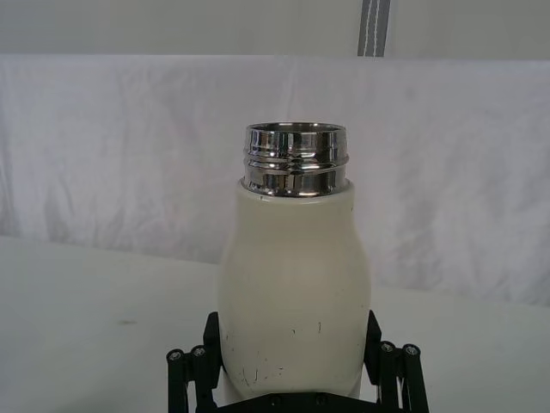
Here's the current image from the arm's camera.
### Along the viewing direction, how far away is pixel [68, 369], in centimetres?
roughly 31 centimetres

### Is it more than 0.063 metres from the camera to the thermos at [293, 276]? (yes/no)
yes

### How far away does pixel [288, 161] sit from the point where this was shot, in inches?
roughly 5 inches

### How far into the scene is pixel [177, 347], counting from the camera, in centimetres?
roughly 34 centimetres

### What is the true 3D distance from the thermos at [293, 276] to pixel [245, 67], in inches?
roughly 17 inches

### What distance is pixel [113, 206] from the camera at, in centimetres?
roughly 61 centimetres

